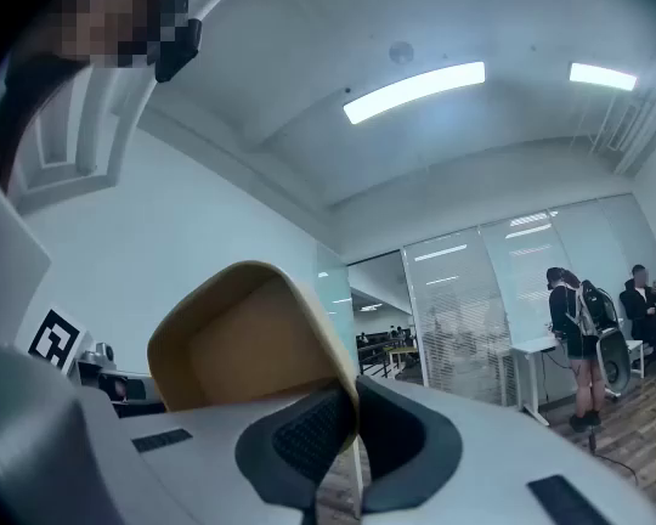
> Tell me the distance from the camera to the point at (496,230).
2.09 meters
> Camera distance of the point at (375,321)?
5.58 meters
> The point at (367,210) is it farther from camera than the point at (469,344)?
Yes
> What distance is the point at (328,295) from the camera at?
2.55 meters
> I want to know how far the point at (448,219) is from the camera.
2.56 meters
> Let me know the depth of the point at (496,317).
1.77 meters
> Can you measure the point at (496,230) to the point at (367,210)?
2.22 meters
